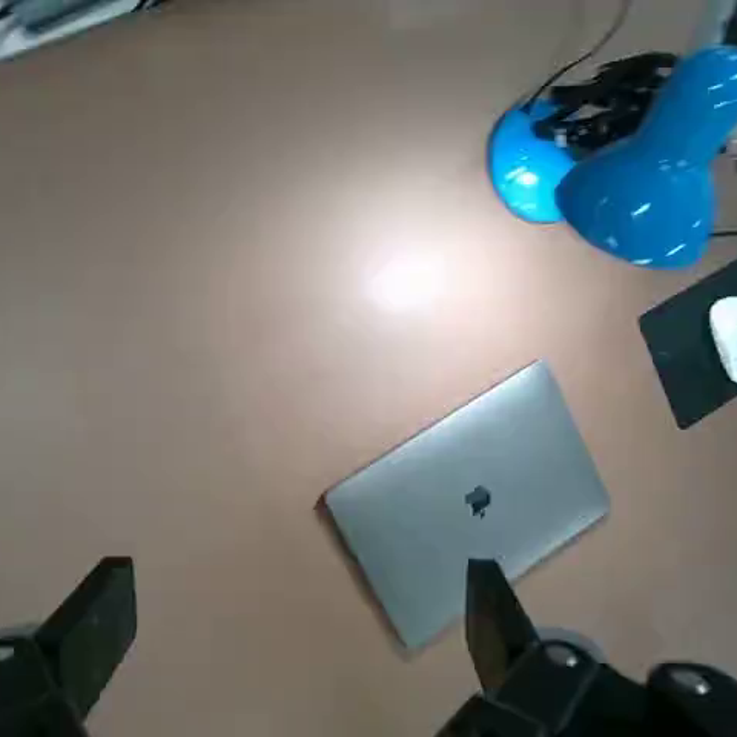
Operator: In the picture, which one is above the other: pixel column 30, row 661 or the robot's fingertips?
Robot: The robot's fingertips.
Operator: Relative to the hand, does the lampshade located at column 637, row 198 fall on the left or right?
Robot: Right.
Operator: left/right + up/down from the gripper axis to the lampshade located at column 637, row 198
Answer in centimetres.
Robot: Right 20.8 cm, up 13.9 cm.
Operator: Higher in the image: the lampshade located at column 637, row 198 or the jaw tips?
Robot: The lampshade located at column 637, row 198.
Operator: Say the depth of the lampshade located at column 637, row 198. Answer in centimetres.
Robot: 39.9 cm.
